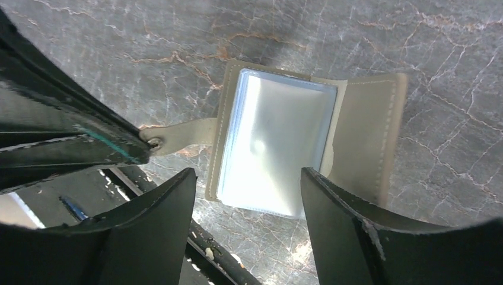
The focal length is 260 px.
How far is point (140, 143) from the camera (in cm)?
14.5
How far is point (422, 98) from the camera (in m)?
0.161
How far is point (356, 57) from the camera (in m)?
0.172
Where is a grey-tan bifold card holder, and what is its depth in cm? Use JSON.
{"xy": [298, 121], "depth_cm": 17.5}
